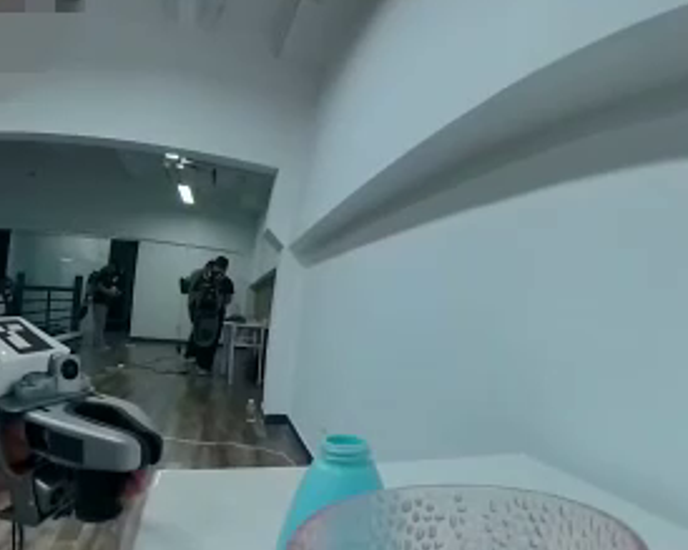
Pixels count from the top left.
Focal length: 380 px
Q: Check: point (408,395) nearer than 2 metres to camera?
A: Yes
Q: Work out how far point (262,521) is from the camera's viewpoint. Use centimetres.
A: Roughly 33.5 centimetres
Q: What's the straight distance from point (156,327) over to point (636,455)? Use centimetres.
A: Roughly 553.2 centimetres
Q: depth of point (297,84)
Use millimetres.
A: Roughly 3678 millimetres
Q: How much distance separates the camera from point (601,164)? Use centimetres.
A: Roughly 64.8 centimetres
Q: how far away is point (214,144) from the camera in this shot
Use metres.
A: Roughly 3.442 metres
